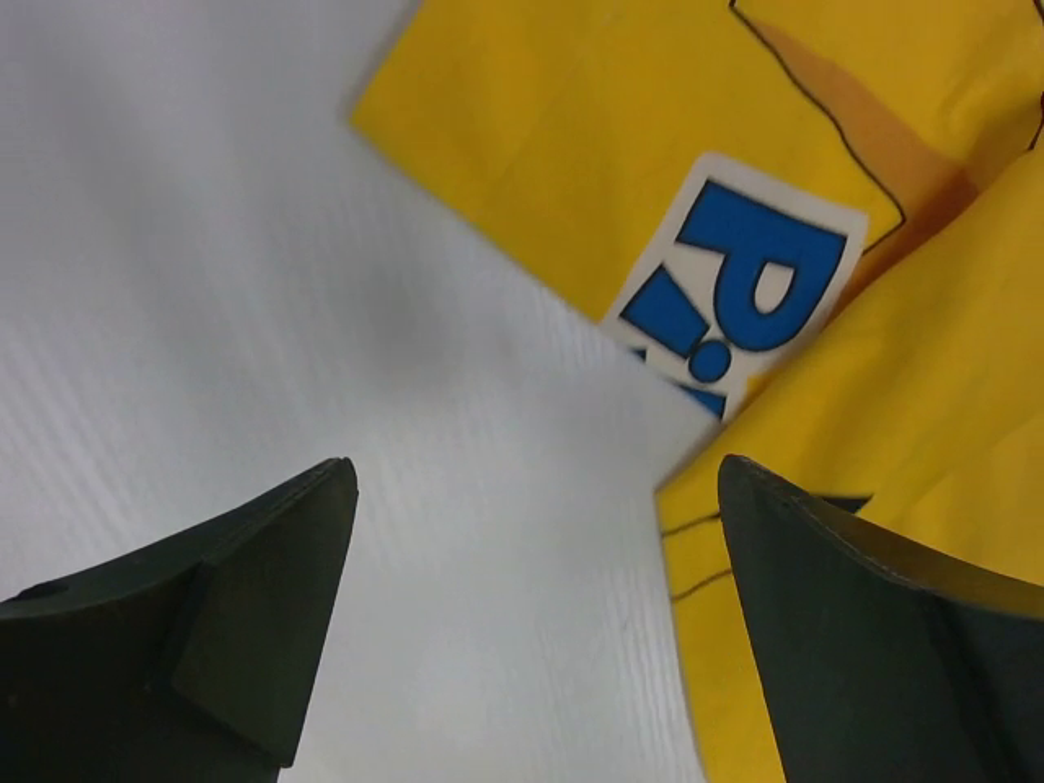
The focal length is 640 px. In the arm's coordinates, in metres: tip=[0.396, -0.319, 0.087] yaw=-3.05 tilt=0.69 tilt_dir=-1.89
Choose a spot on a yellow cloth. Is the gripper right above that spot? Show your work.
Yellow cloth: pixel (640, 147)
Spot straight below the gripper: (476, 405)
Error right in the image: about 0.053 m
Error up in the image: about 0.079 m
Image right, in the arm's axes = (cos(yaw), sin(yaw)) = (cos(-3.05), sin(-3.05)) = (-0.996, -0.091)
Image up, in the arm's axes = (-sin(yaw), cos(yaw)) = (0.091, -0.996)
Move = error right * image right + error up * image up = 0.053 * (-0.996, -0.091) + 0.079 * (0.091, -0.996) = (-0.046, -0.084) m
Goal = tip + move = (0.396, -0.319) + (-0.046, -0.084) = (0.350, -0.403) m
Length of the move = sqrt((-0.046)^2 + (-0.084)^2) = 0.096 m
Lined up (within 0.02 m)? 0.096 >= 0.02, so no
